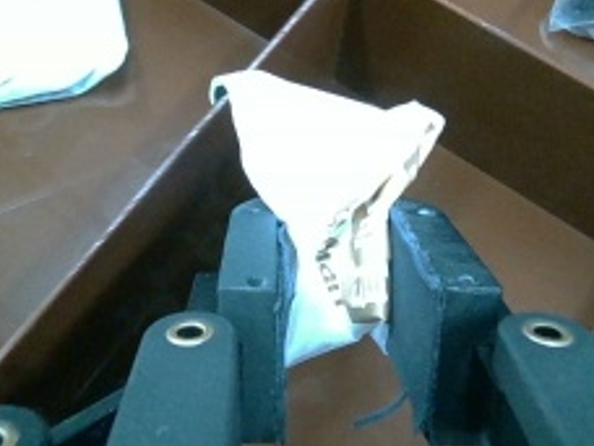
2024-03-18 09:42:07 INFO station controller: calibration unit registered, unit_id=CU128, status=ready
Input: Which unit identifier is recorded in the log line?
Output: The recorded unit identifier is CU128.
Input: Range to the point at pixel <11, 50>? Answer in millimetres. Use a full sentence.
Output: From the lens, the point at pixel <11, 50> is about 158 mm away.
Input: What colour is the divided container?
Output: The divided container is brown.
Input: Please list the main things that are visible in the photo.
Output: Gripper jaws, a crumpled packet-like item, a divided container
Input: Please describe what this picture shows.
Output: A dark robotic gripper holds a crumpled, mostly white item with some printing on it above a brown, divided container.
